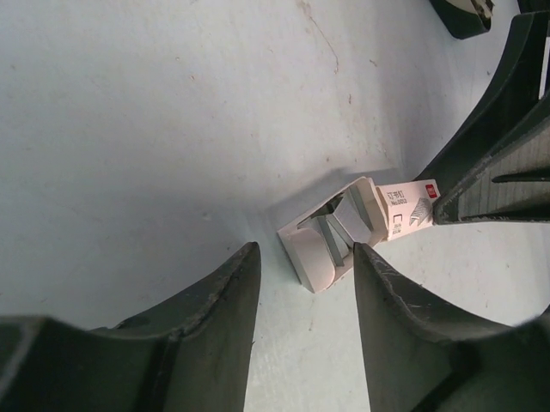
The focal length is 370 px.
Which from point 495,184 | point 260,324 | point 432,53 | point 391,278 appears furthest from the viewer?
point 432,53

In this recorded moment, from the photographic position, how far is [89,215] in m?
0.121

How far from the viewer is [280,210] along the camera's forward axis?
16.6cm

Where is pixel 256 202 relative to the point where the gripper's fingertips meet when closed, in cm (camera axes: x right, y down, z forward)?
(-2.0, -2.0, 1.0)

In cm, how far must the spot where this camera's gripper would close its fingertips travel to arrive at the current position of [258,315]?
3.3

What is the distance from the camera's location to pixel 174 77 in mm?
143

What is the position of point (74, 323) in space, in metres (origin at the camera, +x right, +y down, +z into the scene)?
(-0.059, 0.035, 0.115)

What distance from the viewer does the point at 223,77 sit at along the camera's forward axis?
0.156 metres

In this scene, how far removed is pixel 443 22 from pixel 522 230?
214 millimetres

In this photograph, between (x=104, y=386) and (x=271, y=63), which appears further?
(x=271, y=63)

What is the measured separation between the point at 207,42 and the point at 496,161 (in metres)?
0.144

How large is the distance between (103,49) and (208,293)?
0.092m

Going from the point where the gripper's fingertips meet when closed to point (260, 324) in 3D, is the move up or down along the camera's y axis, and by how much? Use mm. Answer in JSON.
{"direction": "down", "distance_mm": 31}

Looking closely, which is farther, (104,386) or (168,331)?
(168,331)

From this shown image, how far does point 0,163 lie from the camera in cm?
10.9

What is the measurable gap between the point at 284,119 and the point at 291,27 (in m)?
0.049

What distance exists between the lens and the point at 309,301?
171 mm

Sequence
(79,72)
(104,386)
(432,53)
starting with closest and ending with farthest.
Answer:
(104,386) < (79,72) < (432,53)

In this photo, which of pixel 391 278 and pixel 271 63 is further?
pixel 271 63

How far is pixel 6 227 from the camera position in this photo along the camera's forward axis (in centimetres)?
10.9

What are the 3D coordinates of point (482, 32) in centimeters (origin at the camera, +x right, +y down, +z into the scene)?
(16.6, -13.9, 27.9)

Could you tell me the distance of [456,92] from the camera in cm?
28.7

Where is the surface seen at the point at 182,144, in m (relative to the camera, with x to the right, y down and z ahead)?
(-0.034, -0.023, 0.142)

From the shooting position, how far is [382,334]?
0.271 feet

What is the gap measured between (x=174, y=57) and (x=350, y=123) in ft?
0.324

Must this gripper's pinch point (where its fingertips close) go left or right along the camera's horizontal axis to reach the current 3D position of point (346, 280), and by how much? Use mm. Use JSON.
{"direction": "right", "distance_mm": 24}

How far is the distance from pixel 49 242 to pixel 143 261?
1.09 inches
